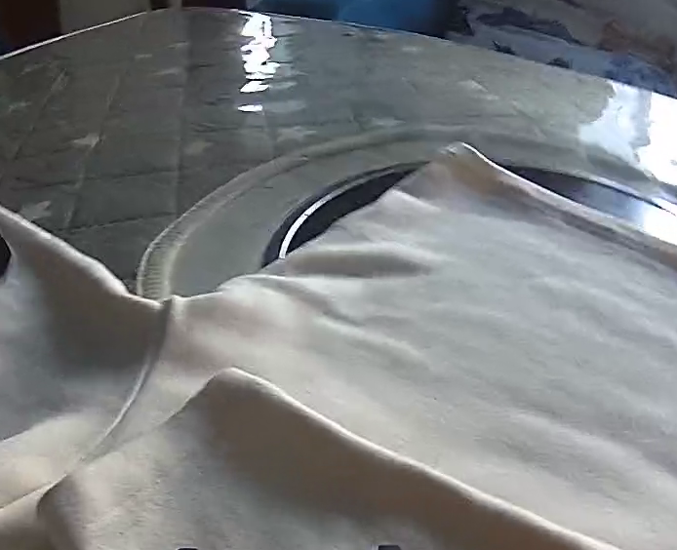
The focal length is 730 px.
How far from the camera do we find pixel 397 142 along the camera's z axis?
16.63 inches

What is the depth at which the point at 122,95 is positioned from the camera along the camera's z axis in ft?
1.695

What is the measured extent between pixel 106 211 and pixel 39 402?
15.1 centimetres

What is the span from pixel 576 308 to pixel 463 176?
0.111 metres

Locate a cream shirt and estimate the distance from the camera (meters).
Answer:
(530,379), 0.239 meters

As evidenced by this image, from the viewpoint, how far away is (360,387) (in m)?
0.232

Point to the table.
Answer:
[52, 126]

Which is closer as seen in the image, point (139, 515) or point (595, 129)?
point (139, 515)

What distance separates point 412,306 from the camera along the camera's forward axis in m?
0.274

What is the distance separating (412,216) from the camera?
332 mm

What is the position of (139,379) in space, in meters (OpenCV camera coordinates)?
(-0.062, 0.032, 0.218)

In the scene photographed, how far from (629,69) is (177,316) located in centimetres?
165.0

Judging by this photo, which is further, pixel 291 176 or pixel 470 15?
pixel 470 15

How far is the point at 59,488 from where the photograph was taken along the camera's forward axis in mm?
168

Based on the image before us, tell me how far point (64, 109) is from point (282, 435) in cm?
39.1

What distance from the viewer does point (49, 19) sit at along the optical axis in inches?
116.85

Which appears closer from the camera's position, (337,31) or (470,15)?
(337,31)

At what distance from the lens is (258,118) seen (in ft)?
1.508

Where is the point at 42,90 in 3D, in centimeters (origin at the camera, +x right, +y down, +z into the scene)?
(-23.5, -15.7, 54.3)
